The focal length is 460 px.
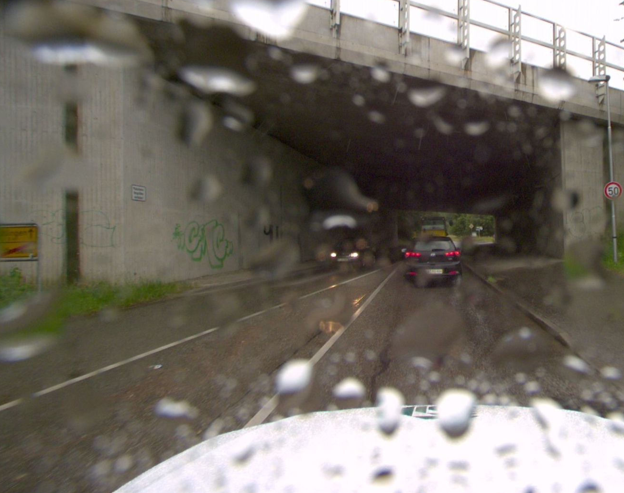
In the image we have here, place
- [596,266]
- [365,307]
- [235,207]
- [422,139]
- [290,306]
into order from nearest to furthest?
1. [365,307]
2. [290,306]
3. [596,266]
4. [235,207]
5. [422,139]

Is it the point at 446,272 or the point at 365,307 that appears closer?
the point at 365,307

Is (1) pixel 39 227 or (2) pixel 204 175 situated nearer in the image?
(1) pixel 39 227

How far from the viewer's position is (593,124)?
19375mm

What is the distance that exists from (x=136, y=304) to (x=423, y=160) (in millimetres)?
22690

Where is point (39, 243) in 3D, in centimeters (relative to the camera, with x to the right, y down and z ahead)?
(-501, -9, 1063)

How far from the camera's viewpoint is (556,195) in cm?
2046

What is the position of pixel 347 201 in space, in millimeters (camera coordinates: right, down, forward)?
(3110, -3594, 37840)

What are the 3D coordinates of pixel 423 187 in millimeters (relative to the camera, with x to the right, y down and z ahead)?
(11033, -5675, 44097)

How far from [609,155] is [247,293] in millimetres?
18052

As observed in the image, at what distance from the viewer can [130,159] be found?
49.2 ft

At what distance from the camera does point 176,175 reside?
1697 centimetres

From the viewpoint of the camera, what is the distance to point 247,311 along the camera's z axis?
33.4 feet

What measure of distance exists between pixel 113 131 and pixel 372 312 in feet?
31.6

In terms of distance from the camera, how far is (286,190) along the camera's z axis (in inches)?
1022

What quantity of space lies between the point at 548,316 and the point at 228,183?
1543cm

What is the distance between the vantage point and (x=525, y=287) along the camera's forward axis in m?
10.5

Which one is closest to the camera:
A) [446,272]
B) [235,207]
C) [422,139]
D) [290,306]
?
[290,306]

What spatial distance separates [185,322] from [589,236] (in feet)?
59.5

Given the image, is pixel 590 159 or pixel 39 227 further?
pixel 590 159

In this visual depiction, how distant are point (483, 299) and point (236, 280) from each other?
8.29 meters

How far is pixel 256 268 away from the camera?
2107 centimetres

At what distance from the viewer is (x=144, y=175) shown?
1544cm
